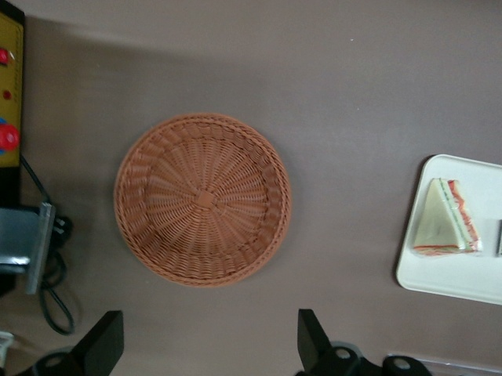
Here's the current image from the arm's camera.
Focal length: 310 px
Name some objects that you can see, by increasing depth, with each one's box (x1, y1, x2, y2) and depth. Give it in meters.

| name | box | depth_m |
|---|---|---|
| wrapped sandwich | [414, 179, 482, 255] | 0.518 |
| brown wicker basket | [115, 114, 291, 287] | 0.541 |
| white tray | [397, 154, 502, 305] | 0.593 |

